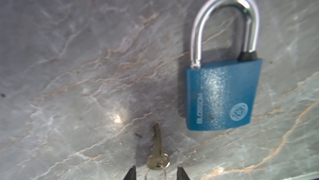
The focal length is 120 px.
(1) Before approaching the small silver key at pixel (x=157, y=147), how far must I move horizontally and vertically to be lined up? Roughly is fine.
Solution: 0 centimetres to the right, 2 centimetres up
(2) Along the hand's up/down axis, how far is the shut blue padlock at pixel (x=223, y=97) from the gripper's pointing line? Roughly is fine.
Solution: 6 centimetres up
(3) Which side would I find the shut blue padlock at pixel (x=223, y=97) on relative to my fingers, left or right?
Solution: right
